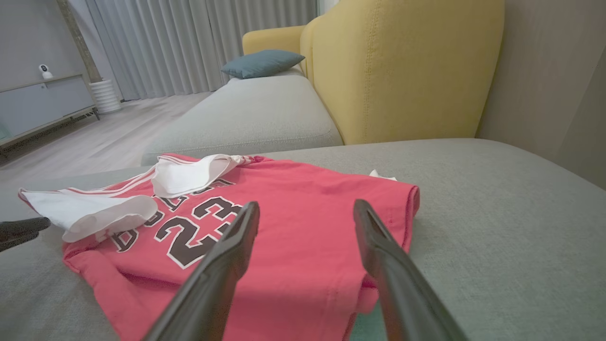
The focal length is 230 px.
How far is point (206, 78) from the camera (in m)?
3.38
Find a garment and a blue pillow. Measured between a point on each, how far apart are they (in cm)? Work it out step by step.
Garment: at (304, 289), depth ~ 15.1 cm
Blue pillow: at (262, 64), depth ~ 152.3 cm
Difference across the image ~ 92.6 cm
Depth difference = 152.3 - 15.1 = 137.2 cm
Straight-line distance = sqrt(difference across the image**2 + depth difference**2) = sqrt(92.6**2 + 137.2**2) = 165.5 cm
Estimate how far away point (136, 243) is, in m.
0.23
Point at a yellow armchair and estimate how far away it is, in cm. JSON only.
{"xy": [398, 64], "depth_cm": 46.2}
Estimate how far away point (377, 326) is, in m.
0.16
